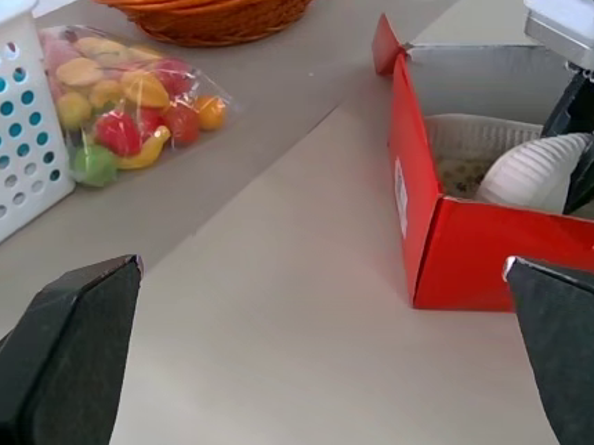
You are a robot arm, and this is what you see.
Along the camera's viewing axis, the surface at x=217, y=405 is 23.7 centimeters out.
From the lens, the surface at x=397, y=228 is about 31.3 centimeters away.
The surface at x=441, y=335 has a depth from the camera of 25.9 centimeters.
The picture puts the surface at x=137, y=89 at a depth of 35.5 centimeters.
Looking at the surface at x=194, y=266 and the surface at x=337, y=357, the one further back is the surface at x=194, y=266.
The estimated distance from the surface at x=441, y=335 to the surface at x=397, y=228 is 7.5 centimeters.
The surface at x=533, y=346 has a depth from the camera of 9.4 centimeters.
